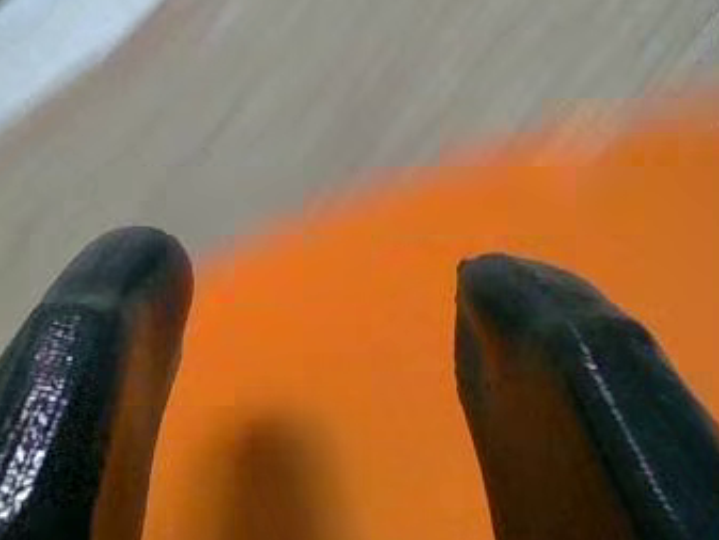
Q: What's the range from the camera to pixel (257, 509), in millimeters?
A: 140 millimeters.
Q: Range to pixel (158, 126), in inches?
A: 9.4 inches.
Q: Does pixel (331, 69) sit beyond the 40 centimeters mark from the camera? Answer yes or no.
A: No.
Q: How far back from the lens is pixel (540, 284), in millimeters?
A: 91 millimeters.
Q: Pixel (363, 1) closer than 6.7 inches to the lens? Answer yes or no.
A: No.
